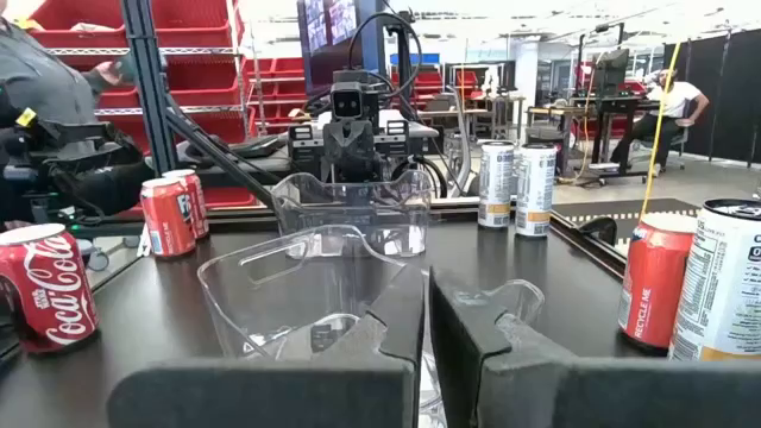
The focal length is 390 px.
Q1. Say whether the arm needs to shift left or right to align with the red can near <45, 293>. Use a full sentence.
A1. The lateral correction needed for the red can near <45, 293> is to the left.

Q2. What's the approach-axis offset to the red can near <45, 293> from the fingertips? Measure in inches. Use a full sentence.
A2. In the pointing direction, the distance still to close between the jaws and the red can near <45, 293> is 9.1 in.

